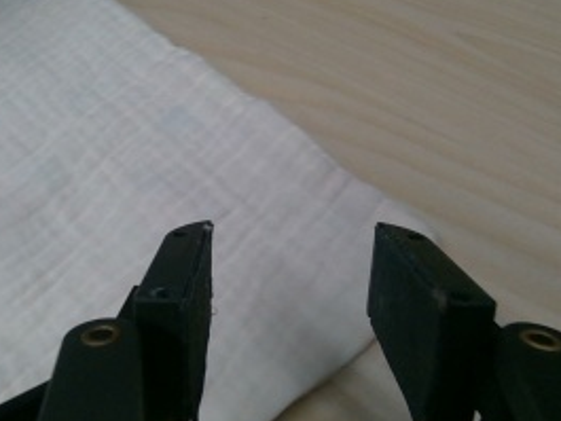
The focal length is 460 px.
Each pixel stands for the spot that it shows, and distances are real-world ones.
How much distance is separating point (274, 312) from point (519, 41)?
0.529ft

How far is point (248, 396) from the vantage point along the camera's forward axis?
137 mm

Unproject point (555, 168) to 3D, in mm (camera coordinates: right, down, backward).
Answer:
(99, -15, -174)

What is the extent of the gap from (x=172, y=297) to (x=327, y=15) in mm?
192

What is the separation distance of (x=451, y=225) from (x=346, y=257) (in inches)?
1.53

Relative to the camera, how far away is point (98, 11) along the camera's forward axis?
237 millimetres

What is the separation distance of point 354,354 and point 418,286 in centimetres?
7.0

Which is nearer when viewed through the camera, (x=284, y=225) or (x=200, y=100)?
(x=284, y=225)

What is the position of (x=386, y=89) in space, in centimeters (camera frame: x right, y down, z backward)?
(4.4, -5.1, -19.9)

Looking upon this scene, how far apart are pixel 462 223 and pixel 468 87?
2.58 inches

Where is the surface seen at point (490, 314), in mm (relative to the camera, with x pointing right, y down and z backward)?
(32, 16, -72)

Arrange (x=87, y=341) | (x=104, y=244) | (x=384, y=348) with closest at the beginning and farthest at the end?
(x=87, y=341), (x=384, y=348), (x=104, y=244)

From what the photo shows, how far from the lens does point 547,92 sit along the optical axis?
0.193 meters

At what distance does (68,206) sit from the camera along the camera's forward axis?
175 mm

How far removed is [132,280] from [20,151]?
0.085m

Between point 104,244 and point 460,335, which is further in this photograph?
point 104,244

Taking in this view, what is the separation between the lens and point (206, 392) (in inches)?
5.45

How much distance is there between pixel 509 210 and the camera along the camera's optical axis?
166 mm

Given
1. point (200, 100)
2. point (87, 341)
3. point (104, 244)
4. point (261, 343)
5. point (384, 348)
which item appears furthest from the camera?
point (200, 100)

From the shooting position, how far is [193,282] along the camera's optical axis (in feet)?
0.253

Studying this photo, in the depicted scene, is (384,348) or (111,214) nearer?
(384,348)

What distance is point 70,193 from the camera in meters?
0.178

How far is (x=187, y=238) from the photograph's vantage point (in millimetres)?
93
